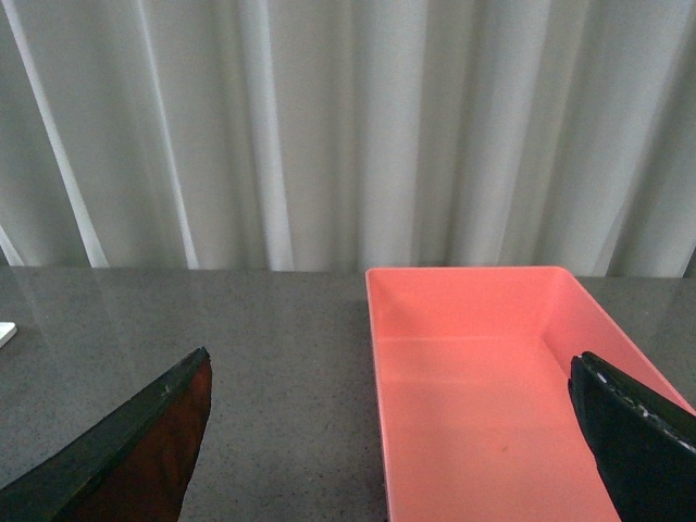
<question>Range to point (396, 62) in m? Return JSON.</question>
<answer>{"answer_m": 0.553}</answer>
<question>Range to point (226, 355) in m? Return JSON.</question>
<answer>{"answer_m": 0.542}</answer>
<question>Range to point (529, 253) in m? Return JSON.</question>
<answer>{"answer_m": 0.719}</answer>
